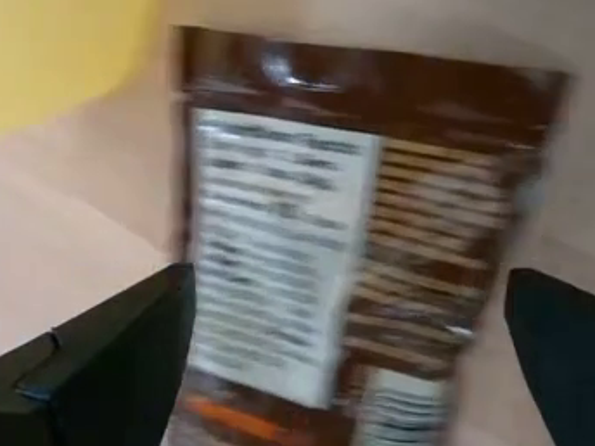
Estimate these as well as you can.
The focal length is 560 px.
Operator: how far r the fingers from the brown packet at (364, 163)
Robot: 2.5 cm
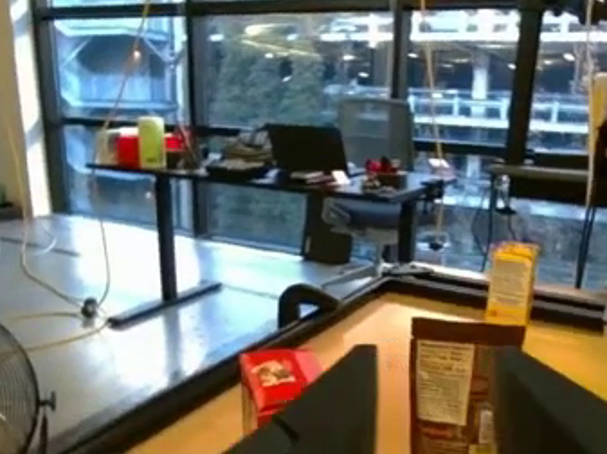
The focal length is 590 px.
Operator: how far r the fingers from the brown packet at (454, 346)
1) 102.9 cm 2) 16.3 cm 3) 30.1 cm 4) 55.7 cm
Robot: 3
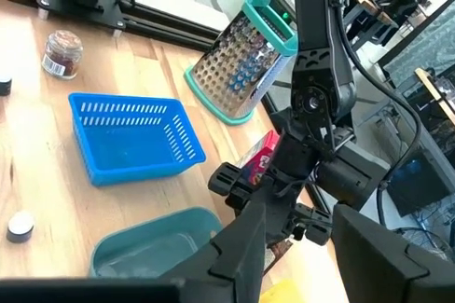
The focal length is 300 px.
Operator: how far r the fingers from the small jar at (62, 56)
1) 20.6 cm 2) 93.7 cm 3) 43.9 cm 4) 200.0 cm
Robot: 3
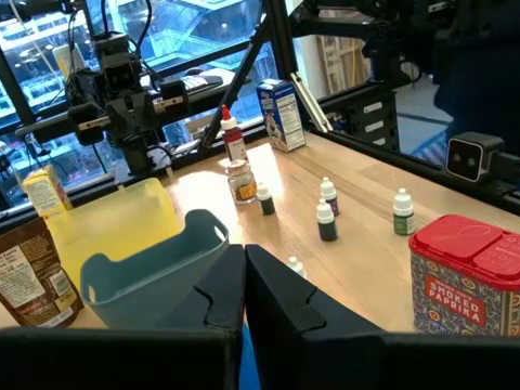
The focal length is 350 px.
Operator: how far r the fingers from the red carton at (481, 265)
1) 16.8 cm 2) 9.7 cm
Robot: 1
